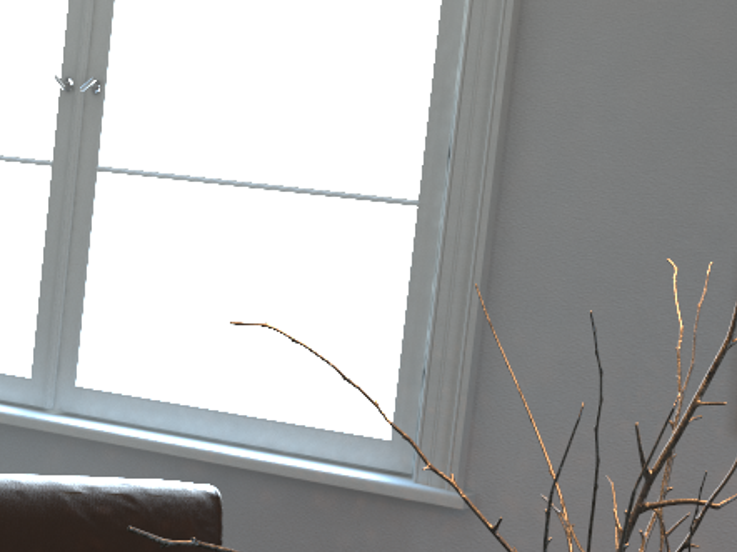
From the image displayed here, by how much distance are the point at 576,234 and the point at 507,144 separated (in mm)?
280

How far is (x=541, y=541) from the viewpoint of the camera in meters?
3.47

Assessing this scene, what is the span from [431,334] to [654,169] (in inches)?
26.8

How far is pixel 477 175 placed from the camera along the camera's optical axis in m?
3.56

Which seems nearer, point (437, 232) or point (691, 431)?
point (691, 431)

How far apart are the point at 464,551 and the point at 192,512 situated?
773mm

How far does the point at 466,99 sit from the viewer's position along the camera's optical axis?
3.59 metres

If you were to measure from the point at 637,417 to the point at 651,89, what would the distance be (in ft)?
2.49

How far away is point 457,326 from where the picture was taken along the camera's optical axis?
11.7ft

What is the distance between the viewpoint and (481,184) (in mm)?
3549

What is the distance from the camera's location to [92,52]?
164 inches

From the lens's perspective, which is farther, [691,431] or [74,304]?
[74,304]

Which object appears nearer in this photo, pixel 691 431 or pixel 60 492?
pixel 60 492

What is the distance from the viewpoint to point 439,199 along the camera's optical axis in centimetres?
367

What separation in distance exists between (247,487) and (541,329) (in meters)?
0.91

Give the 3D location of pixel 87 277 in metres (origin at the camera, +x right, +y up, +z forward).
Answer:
(-0.76, -0.01, 4.16)

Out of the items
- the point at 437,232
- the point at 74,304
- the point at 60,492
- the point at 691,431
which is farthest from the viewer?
the point at 74,304

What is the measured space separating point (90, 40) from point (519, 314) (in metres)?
1.48

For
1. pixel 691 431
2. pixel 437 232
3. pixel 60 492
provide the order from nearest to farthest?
pixel 60 492
pixel 691 431
pixel 437 232

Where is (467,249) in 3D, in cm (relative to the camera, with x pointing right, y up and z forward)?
(24, 6, 357)

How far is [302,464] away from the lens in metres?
3.73

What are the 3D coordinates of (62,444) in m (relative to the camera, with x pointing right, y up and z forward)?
(-0.83, -0.46, 4.13)

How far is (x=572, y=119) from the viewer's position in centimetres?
347
